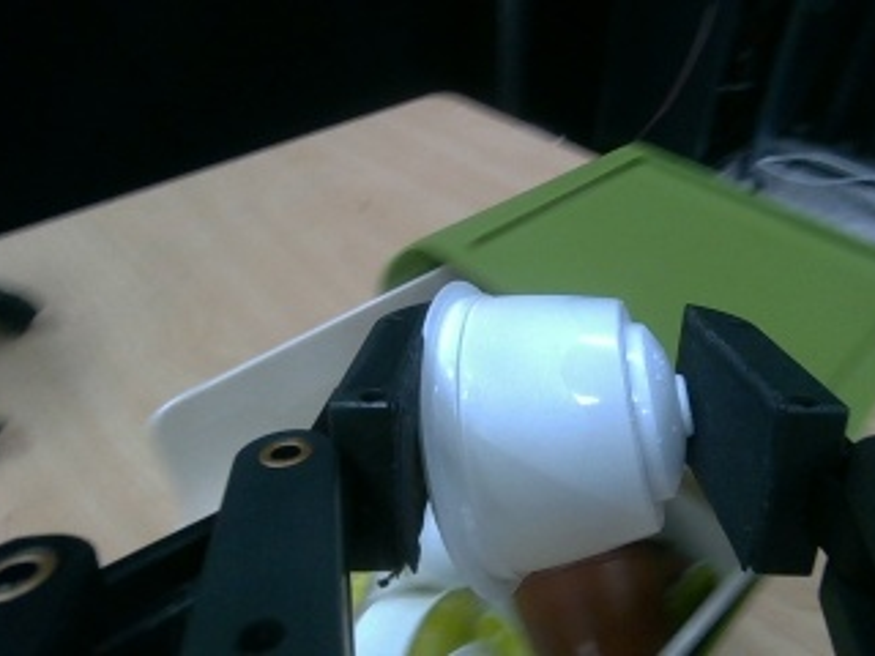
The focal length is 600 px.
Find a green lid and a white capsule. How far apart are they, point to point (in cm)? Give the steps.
Green lid: at (687, 247), depth ≈ 22.0 cm
White capsule: at (542, 422), depth ≈ 8.3 cm
Difference across the image ≈ 7.7 cm
Depth difference = 22.0 − 8.3 = 13.7 cm
Distance = √(difference across the image² + depth difference²) = √(7.7² + 13.7²) = 15.7 cm
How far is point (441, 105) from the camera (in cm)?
64.1
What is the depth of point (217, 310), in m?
0.374
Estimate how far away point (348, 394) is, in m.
0.072
